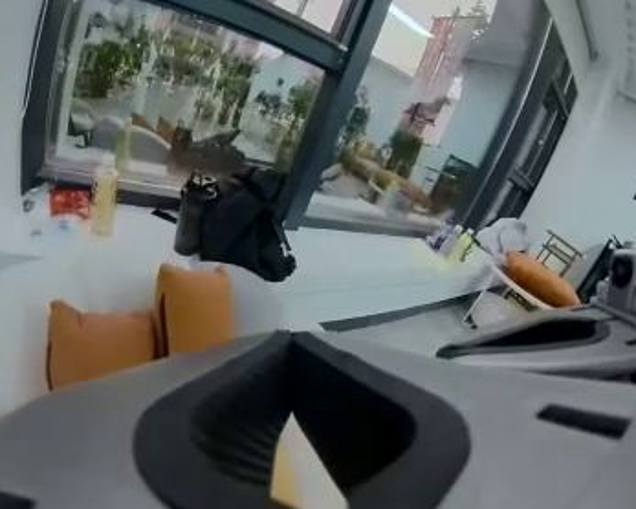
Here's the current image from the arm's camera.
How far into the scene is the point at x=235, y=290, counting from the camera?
The depth is 616 mm.
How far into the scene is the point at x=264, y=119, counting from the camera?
The depth is 889 mm.
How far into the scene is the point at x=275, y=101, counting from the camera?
The depth is 862 mm.
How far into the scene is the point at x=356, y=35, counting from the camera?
The depth is 737 mm.
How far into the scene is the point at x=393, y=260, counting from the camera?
The depth is 1269 mm.
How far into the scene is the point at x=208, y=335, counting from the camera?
The depth is 448 mm.
